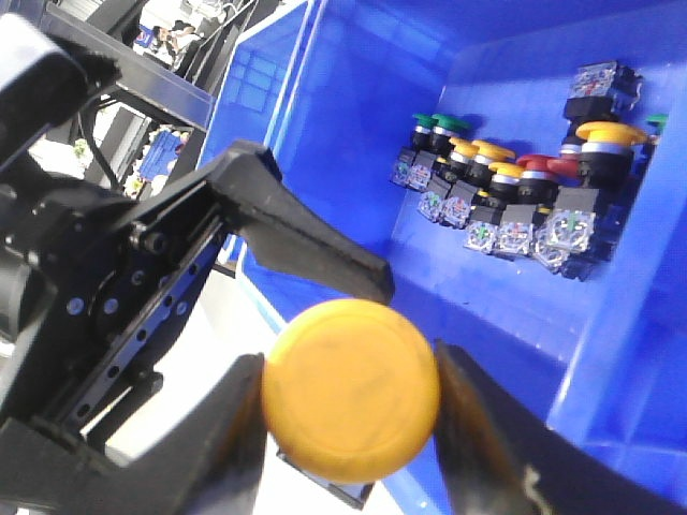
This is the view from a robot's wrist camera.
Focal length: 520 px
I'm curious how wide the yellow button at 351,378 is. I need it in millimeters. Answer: 31 millimeters
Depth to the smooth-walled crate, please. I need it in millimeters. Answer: 150 millimeters
